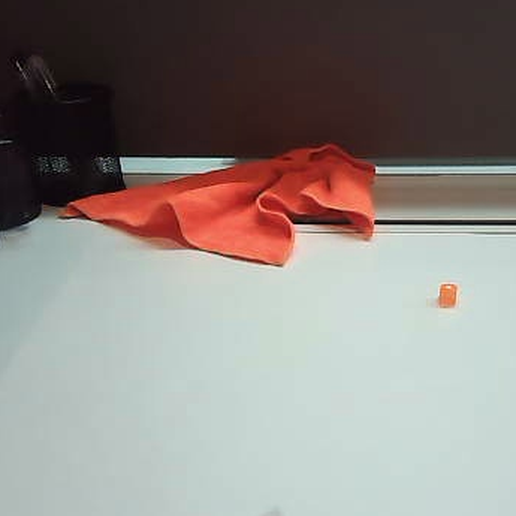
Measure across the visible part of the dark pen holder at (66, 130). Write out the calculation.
Actual size ≈ 11.2 cm
Edge pixels: (59, 86), (82, 196)
Size in the image = √((82 - 59)² + (196 - 86)²) = 112 px
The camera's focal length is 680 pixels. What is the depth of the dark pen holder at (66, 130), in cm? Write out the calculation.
Distance from the camera = focal length · actual size / size in the image = 680 · 11.2 / 112 = 68.0 cm
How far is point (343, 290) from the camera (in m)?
0.493
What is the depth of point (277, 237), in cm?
56.0
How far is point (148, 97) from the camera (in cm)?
68.1
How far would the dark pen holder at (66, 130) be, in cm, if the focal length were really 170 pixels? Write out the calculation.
Distance from the camera = focal length · actual size / size in the image = 170 · 11.2 / 112 = 17.0 cm
